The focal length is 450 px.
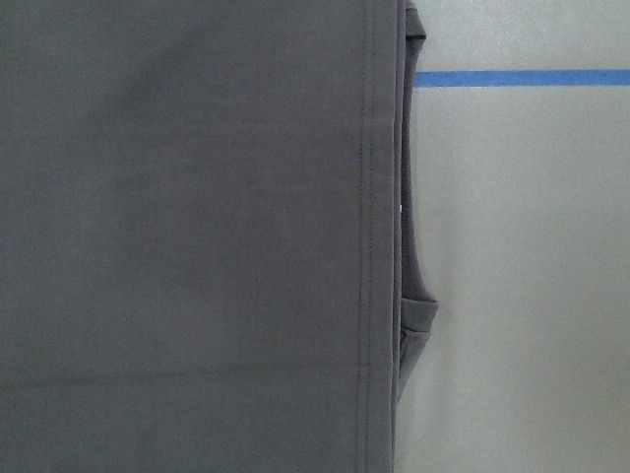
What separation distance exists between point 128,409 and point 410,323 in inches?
7.29

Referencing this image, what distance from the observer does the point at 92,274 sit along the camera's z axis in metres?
0.297

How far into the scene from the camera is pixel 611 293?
27.0 centimetres

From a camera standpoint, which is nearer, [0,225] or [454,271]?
[454,271]

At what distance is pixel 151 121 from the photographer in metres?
0.301

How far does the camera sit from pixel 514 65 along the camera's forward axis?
28.5 centimetres

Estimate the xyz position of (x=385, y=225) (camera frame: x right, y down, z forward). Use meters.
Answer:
(0.043, -0.006, 0.281)

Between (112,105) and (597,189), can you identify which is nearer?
(597,189)

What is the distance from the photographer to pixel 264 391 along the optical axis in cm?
27.9

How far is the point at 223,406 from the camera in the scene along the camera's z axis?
0.281 m

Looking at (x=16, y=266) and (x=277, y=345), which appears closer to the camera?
(x=277, y=345)

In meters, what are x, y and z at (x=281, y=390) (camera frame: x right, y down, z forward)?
(-0.022, 0.095, 0.278)

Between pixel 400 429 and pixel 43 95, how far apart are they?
31.9cm

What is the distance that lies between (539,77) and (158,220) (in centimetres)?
25.7

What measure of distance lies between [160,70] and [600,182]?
11.34 inches

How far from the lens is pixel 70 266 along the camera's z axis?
29.9cm

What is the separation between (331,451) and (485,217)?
0.170 metres

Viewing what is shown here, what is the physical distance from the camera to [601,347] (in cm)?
26.9

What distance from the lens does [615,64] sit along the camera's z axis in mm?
280

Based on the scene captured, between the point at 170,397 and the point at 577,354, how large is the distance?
24.9 centimetres

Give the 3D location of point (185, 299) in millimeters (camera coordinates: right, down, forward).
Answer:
(-83, 41, 290)
